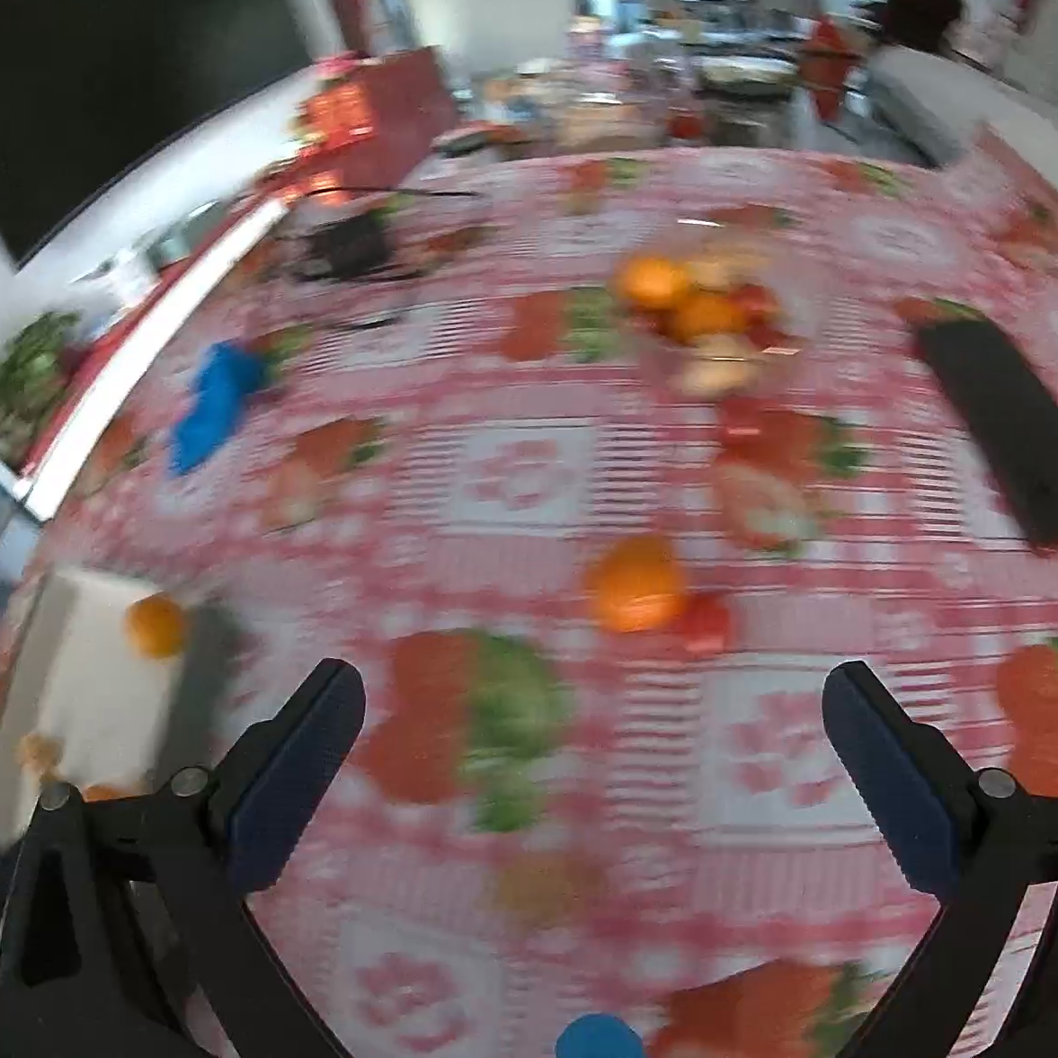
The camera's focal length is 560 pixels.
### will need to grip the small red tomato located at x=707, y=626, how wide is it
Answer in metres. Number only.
0.020

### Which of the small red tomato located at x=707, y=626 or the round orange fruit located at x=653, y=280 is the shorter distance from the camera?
small red tomato

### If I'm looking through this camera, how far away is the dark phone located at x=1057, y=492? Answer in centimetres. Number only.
20.2

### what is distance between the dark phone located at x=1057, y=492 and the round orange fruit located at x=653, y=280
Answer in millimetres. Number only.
236

